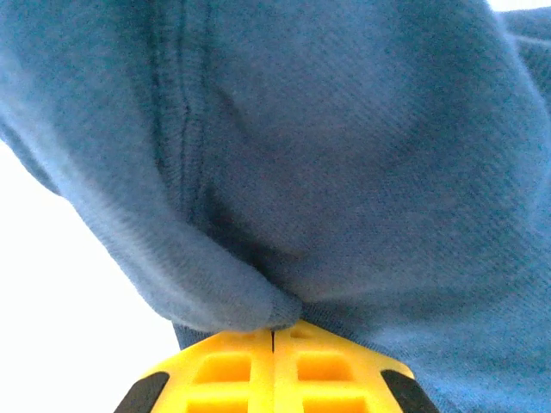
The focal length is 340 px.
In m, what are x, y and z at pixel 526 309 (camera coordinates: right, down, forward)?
(0.056, 0.022, 0.073)

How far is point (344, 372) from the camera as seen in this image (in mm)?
70

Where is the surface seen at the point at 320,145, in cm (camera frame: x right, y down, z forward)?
(1.0, -1.2, 6.4)

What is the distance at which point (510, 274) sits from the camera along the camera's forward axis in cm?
6.9

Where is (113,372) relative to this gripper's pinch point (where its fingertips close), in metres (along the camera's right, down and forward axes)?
(-0.048, 0.015, 0.009)

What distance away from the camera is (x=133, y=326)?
96mm

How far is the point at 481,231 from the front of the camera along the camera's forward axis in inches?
2.59

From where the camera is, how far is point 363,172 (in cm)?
6.6

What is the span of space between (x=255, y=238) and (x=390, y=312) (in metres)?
0.04

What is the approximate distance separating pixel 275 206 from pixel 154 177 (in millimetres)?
25

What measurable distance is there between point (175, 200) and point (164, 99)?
0.02 m

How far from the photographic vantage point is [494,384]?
8.8 centimetres

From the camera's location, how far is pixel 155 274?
6.8 centimetres

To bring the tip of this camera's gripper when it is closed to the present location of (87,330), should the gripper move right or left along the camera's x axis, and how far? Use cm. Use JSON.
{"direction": "left", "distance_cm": 5.4}

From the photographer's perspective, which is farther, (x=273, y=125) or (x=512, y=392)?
(x=512, y=392)

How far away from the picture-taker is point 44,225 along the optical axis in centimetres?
8.7

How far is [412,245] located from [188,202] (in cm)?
4.7

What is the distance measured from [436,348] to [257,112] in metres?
0.07

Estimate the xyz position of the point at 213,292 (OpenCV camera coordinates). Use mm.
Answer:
(-12, 17, 69)

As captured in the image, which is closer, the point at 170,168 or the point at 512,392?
the point at 170,168

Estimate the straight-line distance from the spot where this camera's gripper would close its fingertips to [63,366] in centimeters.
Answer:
6.4

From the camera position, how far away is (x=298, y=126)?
2.49 inches

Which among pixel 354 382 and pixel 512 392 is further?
pixel 512 392

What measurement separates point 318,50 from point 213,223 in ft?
0.13
